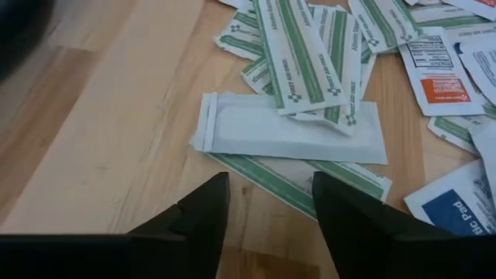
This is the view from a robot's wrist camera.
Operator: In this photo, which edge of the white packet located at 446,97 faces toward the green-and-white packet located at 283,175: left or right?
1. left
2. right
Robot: 1. left
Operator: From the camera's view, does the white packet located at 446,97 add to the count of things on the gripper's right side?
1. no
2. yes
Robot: 2. yes
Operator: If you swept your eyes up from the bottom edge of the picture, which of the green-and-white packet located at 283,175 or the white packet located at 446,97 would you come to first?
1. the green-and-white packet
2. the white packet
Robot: 1. the green-and-white packet
